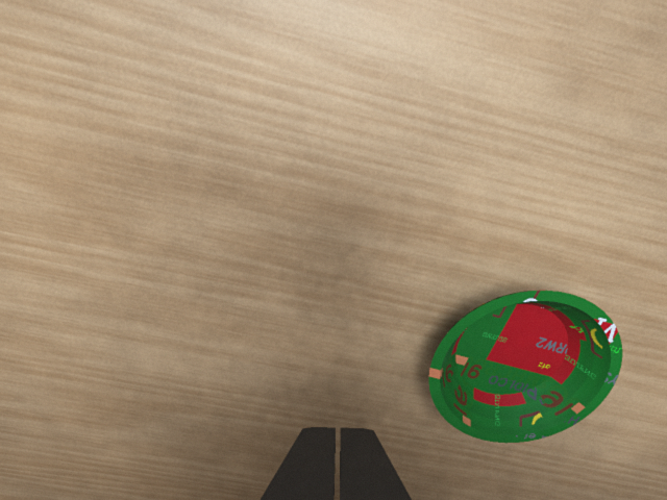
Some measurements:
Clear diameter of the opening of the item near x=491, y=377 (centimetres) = 4.9
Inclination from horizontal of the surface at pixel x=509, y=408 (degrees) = 53
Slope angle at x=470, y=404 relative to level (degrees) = 54
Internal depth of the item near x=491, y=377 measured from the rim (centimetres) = 1.0
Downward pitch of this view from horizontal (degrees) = 65
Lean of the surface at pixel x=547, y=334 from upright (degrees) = 90
